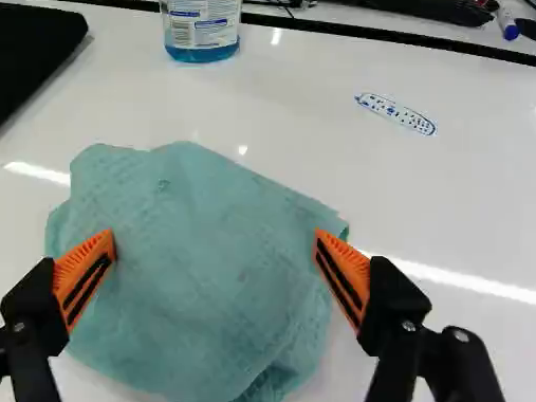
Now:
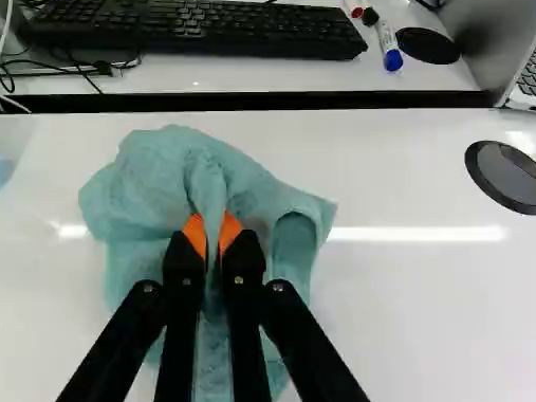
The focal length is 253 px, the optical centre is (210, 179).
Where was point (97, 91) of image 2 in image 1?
[291, 16]
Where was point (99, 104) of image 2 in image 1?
[294, 24]
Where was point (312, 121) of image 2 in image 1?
[448, 56]
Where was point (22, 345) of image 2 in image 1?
[275, 118]
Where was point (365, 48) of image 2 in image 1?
[491, 18]
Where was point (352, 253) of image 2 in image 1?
[481, 121]
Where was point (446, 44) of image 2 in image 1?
out of view
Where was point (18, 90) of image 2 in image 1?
hidden
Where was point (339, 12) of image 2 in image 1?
out of view
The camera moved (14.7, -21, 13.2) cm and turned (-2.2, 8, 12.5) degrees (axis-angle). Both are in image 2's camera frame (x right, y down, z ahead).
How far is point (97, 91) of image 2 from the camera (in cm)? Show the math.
Same point in image 1: (291, 16)
Lens distortion: small
Without the rotation = (291, 16) rotated by (2.2, -8, -12.5) degrees = (218, -4)
Shift in x = 218 - 97 = 121 px
Pixels from centre = 218 - 210 = 8 px
Depth = (focal length * move right - pixels from centre * move ahead) / shift = (253 * 14.7 - 8 * 13.2) / 121 = (3719.1 - 105.6) / 121 = 3613.5 / 121 = 29.9 cm
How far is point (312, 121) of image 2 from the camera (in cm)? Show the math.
Same point in image 1: (448, 56)
Lens distortion: too large to triangulate
Depth by eye ≈ 28.8 cm
